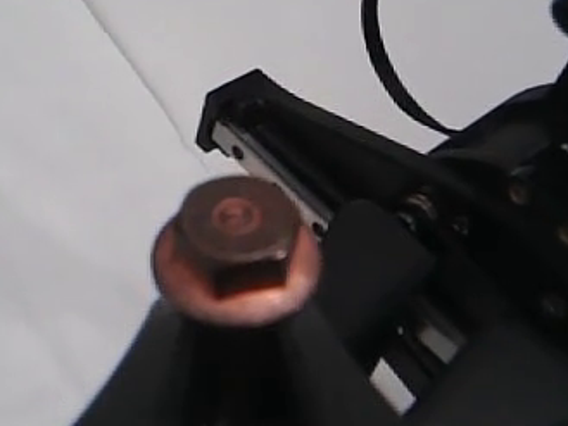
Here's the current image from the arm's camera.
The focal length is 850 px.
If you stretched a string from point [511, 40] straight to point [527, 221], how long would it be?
approximately 58.9cm
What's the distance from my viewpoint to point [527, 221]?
approximately 17.1cm
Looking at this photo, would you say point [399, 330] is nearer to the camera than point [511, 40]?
yes
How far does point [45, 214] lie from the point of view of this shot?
approximately 58.5cm
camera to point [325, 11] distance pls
approximately 76.7cm
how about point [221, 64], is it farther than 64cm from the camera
yes
